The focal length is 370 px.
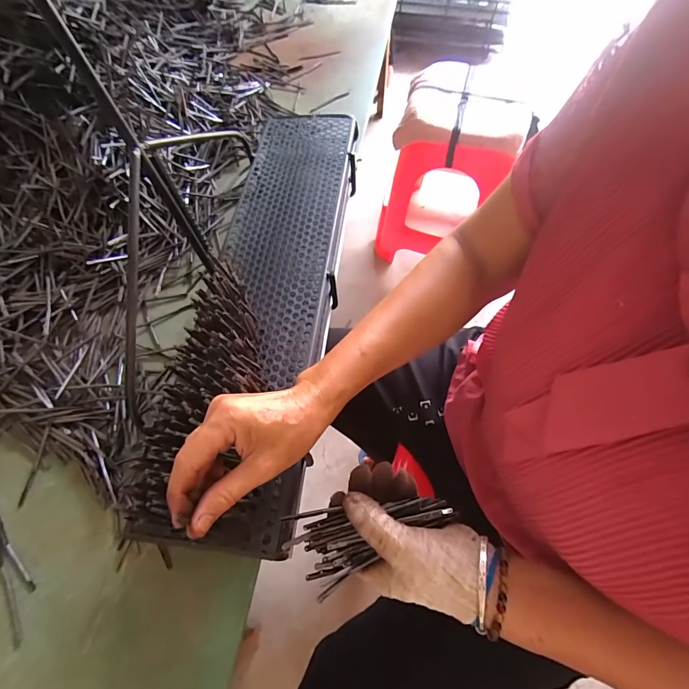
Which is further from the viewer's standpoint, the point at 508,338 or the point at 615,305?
the point at 508,338

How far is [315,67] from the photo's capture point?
0.820 metres

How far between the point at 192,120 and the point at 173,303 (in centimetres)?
36.7

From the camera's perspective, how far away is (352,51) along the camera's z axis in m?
0.854

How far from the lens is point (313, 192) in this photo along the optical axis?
0.511 metres

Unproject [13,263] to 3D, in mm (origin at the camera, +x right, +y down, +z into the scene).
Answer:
(-461, -113, 518)

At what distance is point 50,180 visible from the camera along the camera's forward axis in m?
0.543

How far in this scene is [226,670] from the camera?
350mm

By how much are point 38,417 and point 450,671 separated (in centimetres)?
58.2

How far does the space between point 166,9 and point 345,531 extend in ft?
3.726

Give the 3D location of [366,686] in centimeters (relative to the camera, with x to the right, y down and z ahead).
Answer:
(2.7, 42.0, 45.6)

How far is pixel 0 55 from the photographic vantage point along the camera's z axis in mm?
535

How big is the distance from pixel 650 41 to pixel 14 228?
72.8 cm

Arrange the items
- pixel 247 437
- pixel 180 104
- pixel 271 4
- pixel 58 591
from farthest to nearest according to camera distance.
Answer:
pixel 271 4 > pixel 180 104 > pixel 58 591 > pixel 247 437

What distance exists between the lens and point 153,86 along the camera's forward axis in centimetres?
63.2

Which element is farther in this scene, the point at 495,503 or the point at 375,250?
the point at 375,250

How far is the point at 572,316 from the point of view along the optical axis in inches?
9.36

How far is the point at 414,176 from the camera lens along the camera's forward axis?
1071 millimetres

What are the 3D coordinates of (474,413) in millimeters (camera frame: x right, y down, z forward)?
(142, 75, 406)

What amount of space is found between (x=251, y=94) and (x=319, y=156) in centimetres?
36.6

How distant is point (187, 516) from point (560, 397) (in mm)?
259

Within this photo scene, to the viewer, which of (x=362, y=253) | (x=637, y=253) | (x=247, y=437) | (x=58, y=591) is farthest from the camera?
(x=362, y=253)

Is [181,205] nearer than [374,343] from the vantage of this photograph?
No
